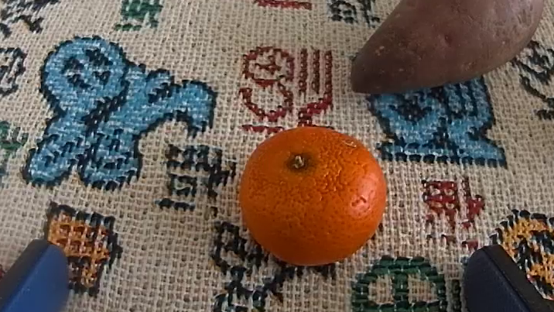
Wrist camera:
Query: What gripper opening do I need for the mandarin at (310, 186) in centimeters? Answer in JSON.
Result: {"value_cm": 3.2}
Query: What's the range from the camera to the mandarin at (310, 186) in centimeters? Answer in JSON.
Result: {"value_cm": 9.9}
